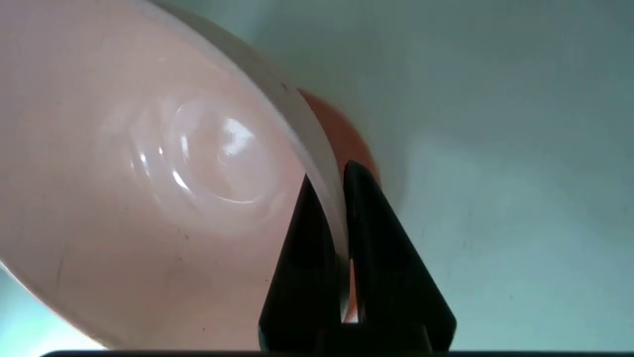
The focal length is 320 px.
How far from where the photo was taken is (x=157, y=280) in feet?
0.52

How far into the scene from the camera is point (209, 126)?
5.80 inches

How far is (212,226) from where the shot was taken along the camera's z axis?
16.2 centimetres

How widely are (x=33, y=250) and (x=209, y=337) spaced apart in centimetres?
8.7

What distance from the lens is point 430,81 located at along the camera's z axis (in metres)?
0.16

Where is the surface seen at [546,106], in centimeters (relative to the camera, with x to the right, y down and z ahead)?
(9.8, -3.2, 13.6)

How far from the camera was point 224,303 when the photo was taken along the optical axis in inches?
6.08

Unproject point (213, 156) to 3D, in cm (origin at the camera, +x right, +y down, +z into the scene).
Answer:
(-4.7, -1.2, 15.2)

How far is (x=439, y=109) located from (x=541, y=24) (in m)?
0.06

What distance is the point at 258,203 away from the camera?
0.15m

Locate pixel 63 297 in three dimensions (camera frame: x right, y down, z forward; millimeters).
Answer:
(-112, 52, 144)

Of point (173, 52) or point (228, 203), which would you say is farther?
point (228, 203)

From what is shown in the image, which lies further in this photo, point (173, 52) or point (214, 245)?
point (214, 245)

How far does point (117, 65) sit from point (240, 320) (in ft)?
0.40

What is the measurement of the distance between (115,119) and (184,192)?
0.04 metres

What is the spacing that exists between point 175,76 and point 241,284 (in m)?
0.10

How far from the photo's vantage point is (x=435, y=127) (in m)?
0.15

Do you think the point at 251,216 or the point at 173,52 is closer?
the point at 173,52

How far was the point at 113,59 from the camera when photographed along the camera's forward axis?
129 millimetres

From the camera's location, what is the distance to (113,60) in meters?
0.13

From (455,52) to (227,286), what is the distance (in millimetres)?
158
